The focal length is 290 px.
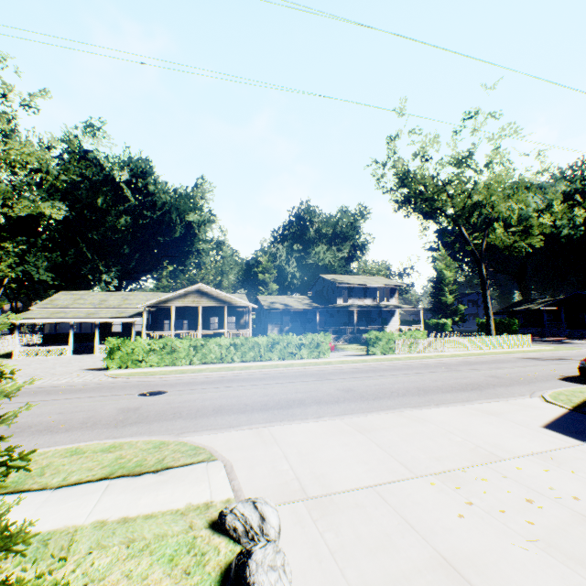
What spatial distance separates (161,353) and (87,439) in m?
11.6

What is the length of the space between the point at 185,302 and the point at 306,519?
26976mm

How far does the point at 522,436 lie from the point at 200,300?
26837 millimetres

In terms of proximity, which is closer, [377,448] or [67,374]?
[377,448]

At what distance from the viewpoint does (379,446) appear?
6.56 meters

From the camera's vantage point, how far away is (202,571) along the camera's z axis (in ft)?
11.1

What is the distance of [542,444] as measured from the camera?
6637mm

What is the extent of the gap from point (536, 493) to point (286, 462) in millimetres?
4249

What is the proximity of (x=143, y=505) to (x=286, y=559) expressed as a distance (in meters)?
2.54

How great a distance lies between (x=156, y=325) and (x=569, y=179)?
270 feet

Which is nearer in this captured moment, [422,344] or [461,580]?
[461,580]

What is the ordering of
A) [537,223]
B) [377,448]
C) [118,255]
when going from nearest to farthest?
[377,448]
[537,223]
[118,255]

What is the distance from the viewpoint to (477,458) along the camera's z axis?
19.8 feet

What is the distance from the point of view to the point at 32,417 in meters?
9.01

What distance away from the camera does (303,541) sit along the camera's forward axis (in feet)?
12.5

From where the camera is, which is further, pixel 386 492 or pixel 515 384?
pixel 515 384

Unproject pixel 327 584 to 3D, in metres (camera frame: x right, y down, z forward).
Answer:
(0.37, 3.18, 3.20)

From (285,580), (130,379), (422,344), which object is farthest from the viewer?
(422,344)

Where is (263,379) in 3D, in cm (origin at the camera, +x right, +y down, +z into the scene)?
(-148, 431, 1461)

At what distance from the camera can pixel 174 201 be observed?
54.8m

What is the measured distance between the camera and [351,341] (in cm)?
3934

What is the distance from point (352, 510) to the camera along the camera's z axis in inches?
175

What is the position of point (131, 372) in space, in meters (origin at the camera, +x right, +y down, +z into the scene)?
(-9.24, 4.53, 16.75)
